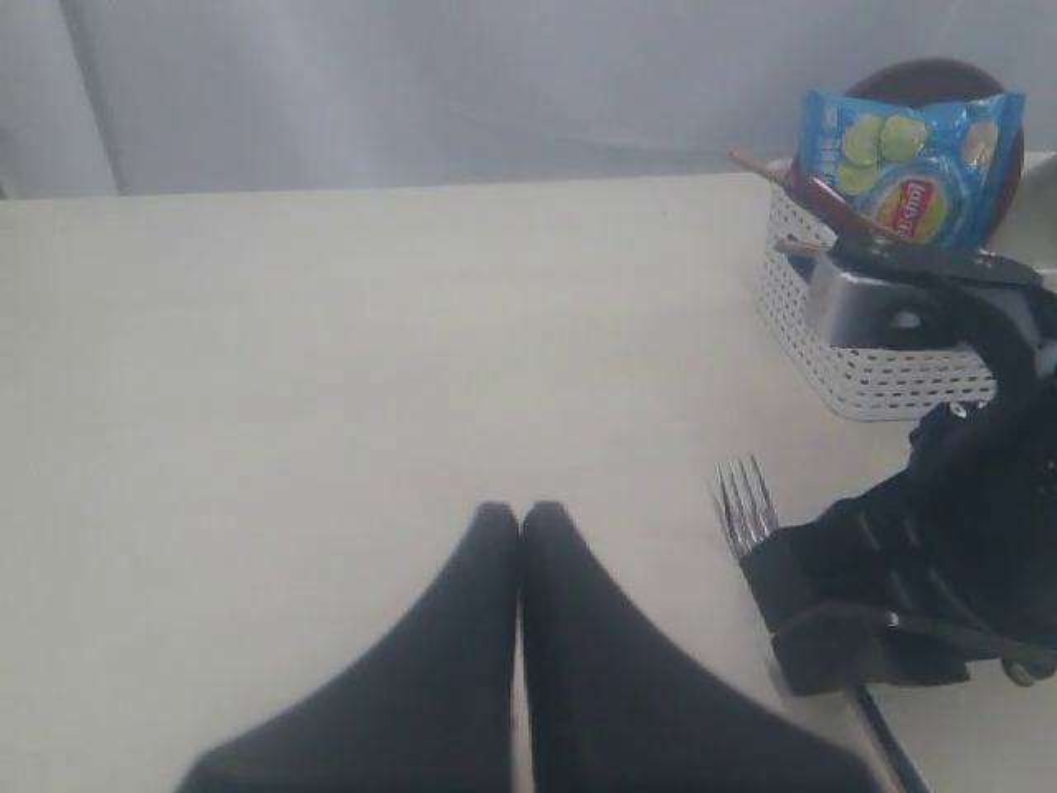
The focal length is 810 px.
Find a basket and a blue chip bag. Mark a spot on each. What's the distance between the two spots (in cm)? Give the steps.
Basket: at (867, 384), depth ≈ 41.7 cm
Blue chip bag: at (922, 169), depth ≈ 42.3 cm
Gap across the image ≈ 11.4 cm
Depth gap = 42.3 − 41.7 = 0.6 cm
Distance = √(gap across the image² + depth gap²) = √(11.4² + 0.6²) = 11.4 cm
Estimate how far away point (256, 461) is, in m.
0.40
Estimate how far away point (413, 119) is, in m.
0.69
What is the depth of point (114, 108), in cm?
65.8
